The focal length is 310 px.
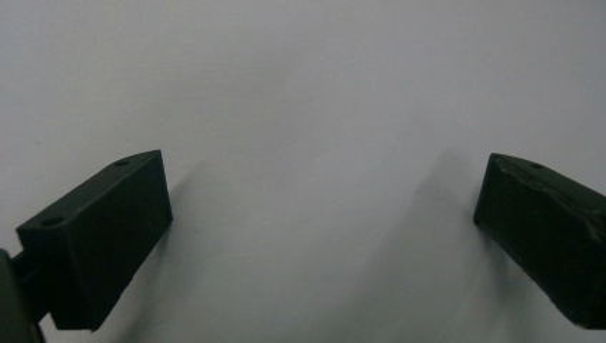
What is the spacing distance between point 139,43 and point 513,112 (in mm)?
150

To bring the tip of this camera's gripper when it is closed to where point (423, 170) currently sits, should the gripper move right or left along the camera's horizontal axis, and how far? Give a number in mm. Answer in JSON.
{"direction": "right", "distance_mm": 32}

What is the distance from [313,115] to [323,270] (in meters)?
0.055

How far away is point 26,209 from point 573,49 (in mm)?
214

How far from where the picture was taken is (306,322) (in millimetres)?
87

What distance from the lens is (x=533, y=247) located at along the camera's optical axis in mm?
69

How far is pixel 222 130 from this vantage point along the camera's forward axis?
0.364 ft

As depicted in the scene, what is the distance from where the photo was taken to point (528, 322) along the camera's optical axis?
0.291 feet

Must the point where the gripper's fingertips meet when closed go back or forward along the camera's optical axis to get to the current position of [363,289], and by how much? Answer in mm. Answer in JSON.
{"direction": "back", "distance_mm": 20}

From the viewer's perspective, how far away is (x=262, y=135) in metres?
0.111

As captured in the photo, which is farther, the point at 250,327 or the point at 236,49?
the point at 236,49

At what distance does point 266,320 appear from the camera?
0.286 ft

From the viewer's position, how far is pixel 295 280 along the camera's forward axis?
0.301ft

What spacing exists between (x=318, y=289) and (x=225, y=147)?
5.6 cm

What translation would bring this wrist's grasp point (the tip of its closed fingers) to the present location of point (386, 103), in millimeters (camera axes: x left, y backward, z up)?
(-22, -6, 28)

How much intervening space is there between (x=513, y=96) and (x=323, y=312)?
4.24 inches

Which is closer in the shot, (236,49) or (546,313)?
(546,313)

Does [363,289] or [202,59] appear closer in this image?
[363,289]

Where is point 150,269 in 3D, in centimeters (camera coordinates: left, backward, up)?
(4.5, -9.2, -2.9)

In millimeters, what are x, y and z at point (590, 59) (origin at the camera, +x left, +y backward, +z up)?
(-120, -128, 47)

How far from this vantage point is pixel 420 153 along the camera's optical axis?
0.359 feet

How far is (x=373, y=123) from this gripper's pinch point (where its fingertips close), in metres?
0.025

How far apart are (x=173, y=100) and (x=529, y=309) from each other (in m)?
0.135

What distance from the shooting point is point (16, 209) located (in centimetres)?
9.8

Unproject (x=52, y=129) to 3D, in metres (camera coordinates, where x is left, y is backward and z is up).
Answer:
(0.089, -0.109, 0.015)
